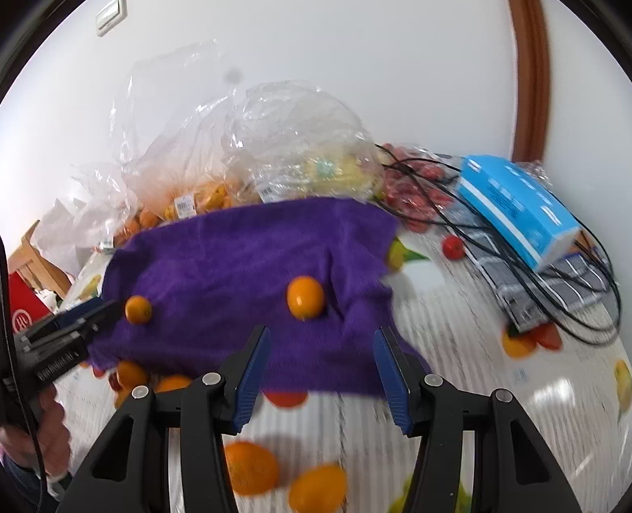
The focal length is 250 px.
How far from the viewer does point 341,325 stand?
192 mm

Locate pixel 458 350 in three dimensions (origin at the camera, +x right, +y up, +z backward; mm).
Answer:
(114, -75, -167)

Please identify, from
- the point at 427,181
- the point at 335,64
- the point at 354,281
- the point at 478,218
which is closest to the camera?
the point at 354,281

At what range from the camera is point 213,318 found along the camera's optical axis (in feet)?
0.738

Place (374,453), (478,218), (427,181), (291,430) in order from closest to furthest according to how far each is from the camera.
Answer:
(374,453)
(291,430)
(478,218)
(427,181)

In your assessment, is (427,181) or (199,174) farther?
(199,174)

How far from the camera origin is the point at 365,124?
0.399m

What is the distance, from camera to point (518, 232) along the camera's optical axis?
0.654 ft

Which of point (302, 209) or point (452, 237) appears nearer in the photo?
point (452, 237)

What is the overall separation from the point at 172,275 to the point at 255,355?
10.07 inches

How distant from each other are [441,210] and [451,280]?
0.303ft

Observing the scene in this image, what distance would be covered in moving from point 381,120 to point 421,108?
3.19 inches

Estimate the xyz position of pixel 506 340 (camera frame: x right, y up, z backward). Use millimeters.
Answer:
(161, -69, -156)

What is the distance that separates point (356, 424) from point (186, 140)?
13.93 inches

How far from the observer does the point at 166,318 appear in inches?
9.18

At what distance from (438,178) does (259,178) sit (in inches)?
9.54

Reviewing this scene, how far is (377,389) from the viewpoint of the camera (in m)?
0.153

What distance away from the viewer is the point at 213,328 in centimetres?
21.6

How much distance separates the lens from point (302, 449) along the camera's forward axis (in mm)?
133

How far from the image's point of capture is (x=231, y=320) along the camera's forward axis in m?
0.220

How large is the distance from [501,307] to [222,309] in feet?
0.891

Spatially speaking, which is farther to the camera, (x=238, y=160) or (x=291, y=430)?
(x=238, y=160)

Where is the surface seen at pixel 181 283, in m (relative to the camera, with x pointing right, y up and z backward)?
(-0.161, -0.030, -0.265)
